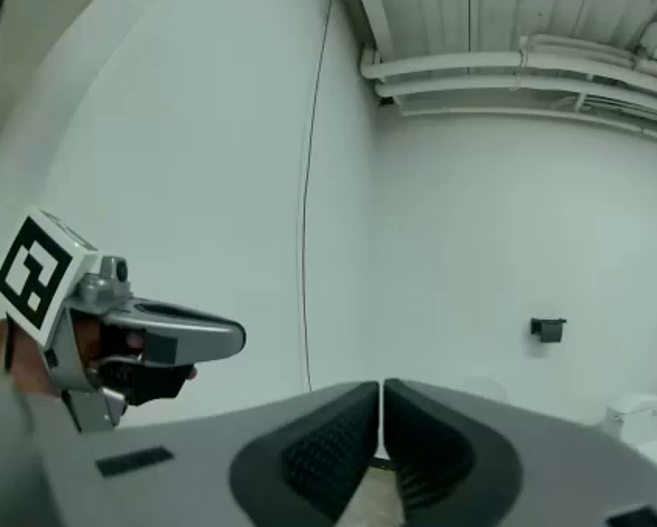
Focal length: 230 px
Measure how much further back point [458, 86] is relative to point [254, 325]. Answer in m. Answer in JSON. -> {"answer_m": 0.400}
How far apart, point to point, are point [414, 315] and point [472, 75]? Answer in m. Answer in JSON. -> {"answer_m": 1.527}
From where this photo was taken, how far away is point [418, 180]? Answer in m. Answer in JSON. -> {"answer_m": 1.415}
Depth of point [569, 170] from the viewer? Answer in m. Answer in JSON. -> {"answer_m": 0.949}
